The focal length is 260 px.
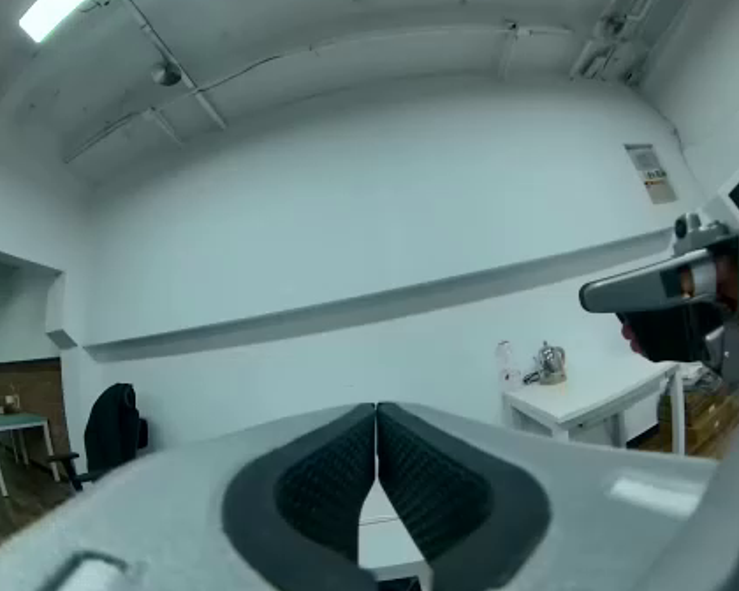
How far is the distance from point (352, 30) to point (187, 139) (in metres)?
1.651

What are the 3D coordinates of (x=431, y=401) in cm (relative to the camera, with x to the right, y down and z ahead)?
(36.7, 63.7, 150.5)

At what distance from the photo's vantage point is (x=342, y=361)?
160.4cm

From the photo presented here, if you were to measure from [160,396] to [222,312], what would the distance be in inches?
38.62

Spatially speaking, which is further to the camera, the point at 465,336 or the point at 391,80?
the point at 391,80

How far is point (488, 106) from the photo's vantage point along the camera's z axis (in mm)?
1625

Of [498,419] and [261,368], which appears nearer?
[498,419]

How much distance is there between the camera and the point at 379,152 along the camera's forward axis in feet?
5.358

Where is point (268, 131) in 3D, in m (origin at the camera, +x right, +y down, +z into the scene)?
(-0.793, -1.265, 1.770)

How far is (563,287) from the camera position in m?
1.507

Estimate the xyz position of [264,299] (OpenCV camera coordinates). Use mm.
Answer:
(-634, 31, 1553)

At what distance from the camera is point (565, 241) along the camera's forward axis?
1.411 metres

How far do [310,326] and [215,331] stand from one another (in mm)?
720

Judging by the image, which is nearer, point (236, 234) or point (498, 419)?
point (498, 419)

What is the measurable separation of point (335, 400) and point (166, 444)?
1465mm

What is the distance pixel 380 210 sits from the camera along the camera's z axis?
1.564m

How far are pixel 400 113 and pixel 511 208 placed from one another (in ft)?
3.443

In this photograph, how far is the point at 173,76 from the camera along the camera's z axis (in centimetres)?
109.4

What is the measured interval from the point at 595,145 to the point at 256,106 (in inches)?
107.59

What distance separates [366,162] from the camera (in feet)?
5.347

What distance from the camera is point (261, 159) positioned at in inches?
68.14
